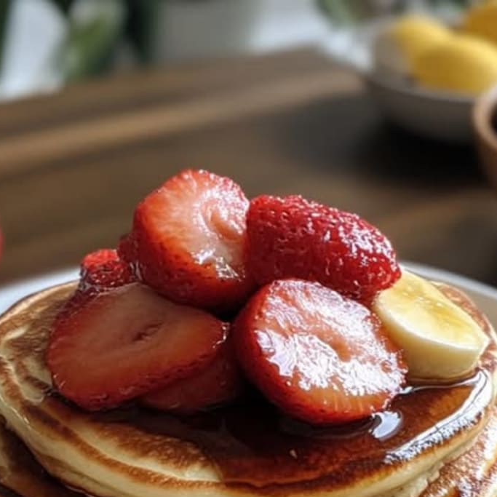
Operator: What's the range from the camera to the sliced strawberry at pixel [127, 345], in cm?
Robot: 38.1
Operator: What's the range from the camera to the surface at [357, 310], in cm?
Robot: 38.9
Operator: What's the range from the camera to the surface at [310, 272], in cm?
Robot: 38.7
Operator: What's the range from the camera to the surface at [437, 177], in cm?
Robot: 62.7
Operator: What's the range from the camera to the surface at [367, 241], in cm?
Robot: 39.3
